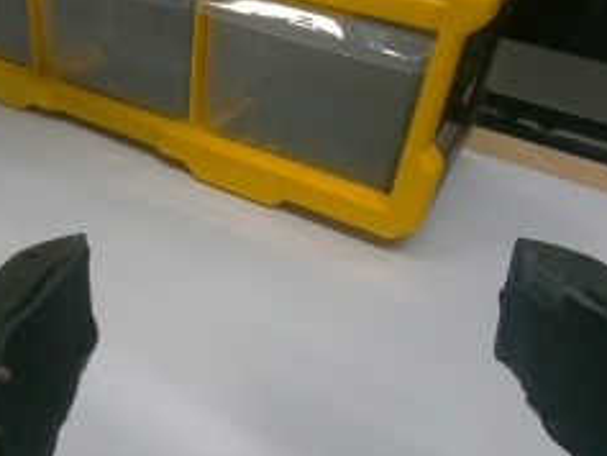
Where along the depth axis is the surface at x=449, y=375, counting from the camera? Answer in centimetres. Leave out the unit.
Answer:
22.8
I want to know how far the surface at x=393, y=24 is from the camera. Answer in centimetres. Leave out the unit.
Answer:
24.4
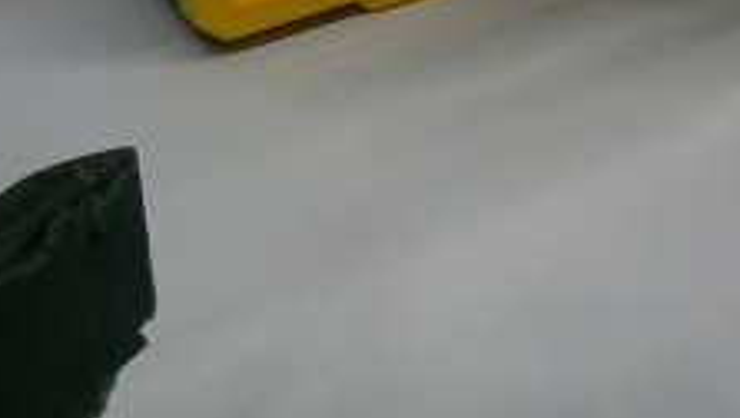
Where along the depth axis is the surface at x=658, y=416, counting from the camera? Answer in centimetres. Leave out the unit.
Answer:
17.7
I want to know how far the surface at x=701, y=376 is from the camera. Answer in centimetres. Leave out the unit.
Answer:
18.4
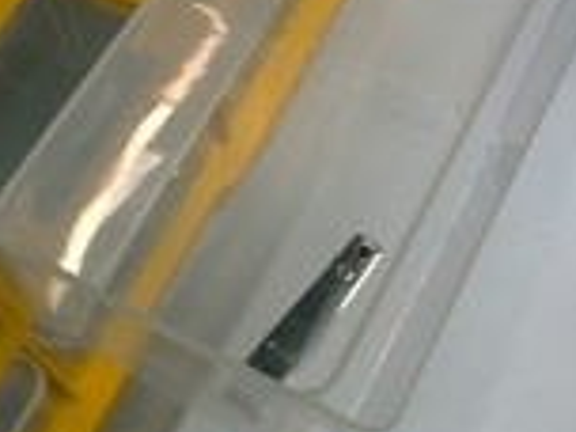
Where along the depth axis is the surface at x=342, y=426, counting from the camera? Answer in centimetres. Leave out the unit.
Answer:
13.6
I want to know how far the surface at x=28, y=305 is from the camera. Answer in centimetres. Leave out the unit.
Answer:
18.5
